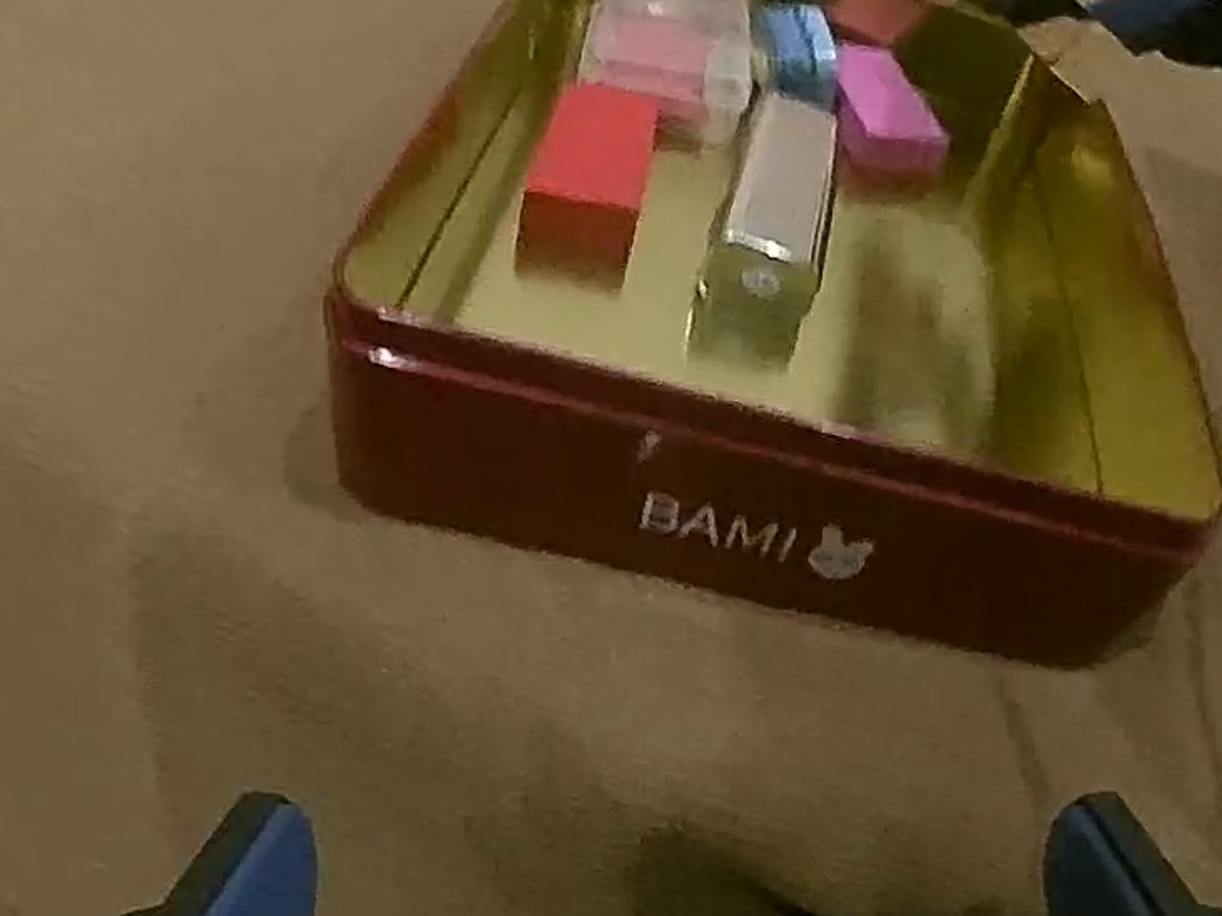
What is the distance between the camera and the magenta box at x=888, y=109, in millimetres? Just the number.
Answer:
315
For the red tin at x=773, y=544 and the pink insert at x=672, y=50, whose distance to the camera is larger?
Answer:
pink insert
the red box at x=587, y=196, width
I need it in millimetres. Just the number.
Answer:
32
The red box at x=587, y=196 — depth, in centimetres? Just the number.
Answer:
26.1
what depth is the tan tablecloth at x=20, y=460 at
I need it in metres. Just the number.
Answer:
0.212
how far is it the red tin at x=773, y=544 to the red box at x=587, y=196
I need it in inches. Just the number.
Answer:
4.5
